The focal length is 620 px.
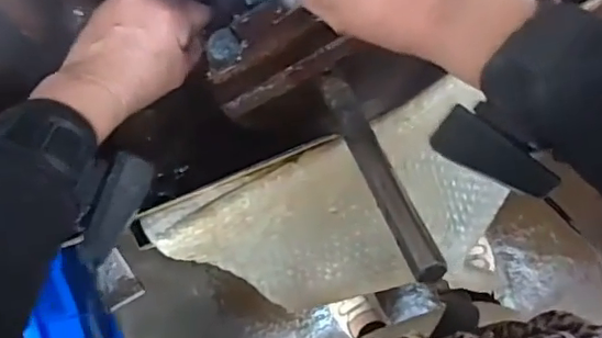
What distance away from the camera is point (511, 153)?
334 millimetres

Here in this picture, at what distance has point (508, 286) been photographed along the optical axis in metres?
1.210

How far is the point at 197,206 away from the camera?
21.05 inches

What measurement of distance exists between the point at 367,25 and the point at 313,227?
0.867ft

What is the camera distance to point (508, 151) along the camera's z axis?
33.5cm

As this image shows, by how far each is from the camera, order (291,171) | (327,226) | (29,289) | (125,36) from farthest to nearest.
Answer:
(327,226) → (291,171) → (125,36) → (29,289)

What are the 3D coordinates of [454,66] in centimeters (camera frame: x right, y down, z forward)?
(8.7, -5.8, 35.2)

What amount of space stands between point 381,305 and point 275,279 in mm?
623

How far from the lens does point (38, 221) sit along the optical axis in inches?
12.92

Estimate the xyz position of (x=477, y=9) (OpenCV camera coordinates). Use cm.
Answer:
(9.6, -8.7, 33.6)

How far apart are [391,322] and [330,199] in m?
0.680

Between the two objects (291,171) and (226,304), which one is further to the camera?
(226,304)

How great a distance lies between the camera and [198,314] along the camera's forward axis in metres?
1.296

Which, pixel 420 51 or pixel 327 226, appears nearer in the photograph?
pixel 420 51

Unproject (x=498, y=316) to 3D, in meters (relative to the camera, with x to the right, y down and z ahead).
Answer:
(0.360, 0.269, 1.127)

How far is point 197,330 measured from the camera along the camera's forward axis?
4.266 ft

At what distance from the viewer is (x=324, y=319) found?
125.2cm

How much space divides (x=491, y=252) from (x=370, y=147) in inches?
34.22

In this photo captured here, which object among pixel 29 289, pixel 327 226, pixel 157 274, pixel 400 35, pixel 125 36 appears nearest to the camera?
pixel 29 289

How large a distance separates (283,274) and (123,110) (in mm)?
285

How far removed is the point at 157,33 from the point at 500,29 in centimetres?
22.6

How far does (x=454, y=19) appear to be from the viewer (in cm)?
34.2
